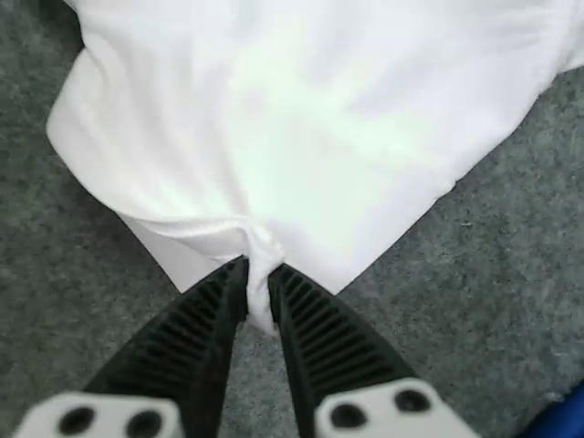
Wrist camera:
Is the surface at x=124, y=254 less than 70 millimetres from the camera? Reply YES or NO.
NO
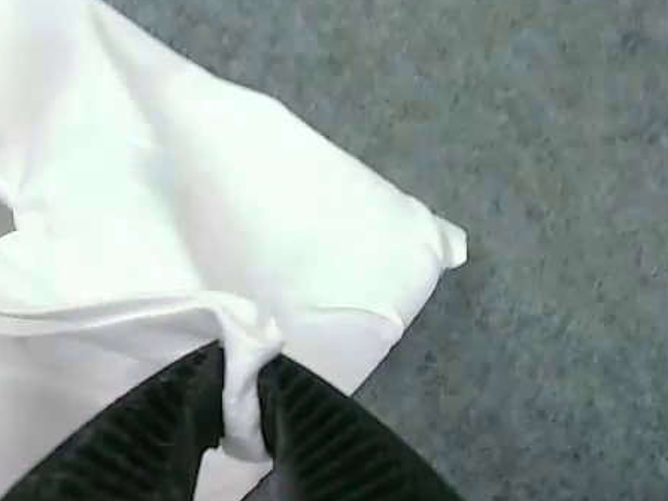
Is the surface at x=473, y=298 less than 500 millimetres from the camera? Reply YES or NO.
YES
